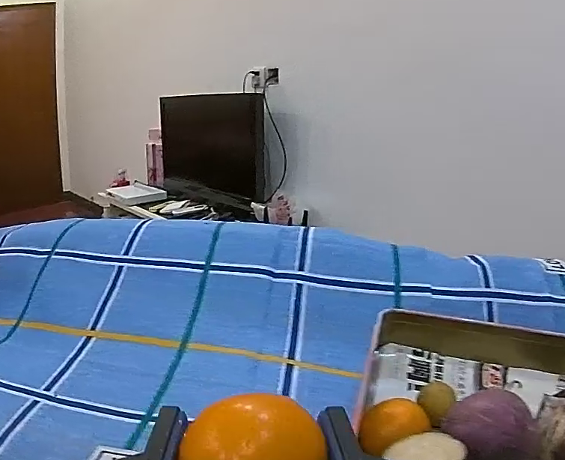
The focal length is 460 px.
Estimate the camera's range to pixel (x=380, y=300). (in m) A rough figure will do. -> Roughly 0.4 metres.
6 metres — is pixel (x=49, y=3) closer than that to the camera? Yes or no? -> Yes
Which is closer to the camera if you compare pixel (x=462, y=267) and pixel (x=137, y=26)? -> Pixel (x=462, y=267) is the nearer one.
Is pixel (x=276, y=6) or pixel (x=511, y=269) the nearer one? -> Closer: pixel (x=511, y=269)
